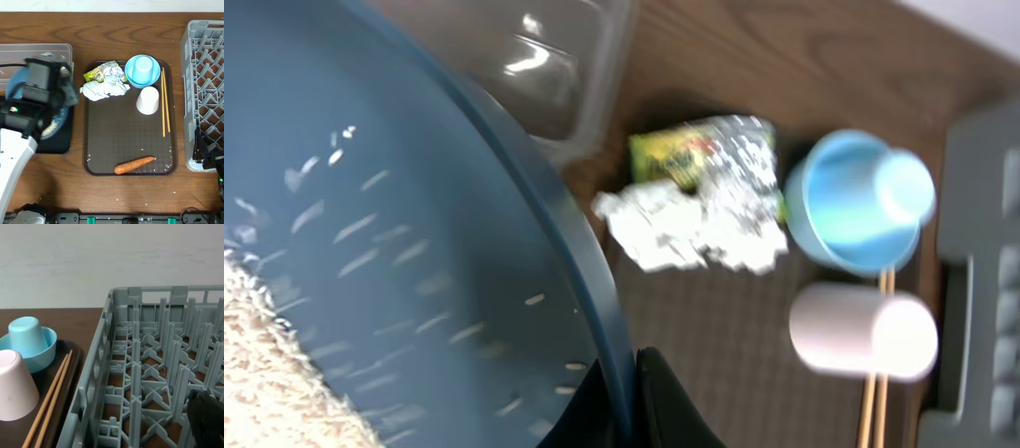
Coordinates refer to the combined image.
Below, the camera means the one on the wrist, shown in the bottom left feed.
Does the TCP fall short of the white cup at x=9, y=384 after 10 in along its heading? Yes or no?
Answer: No
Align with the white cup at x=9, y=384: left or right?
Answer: Left
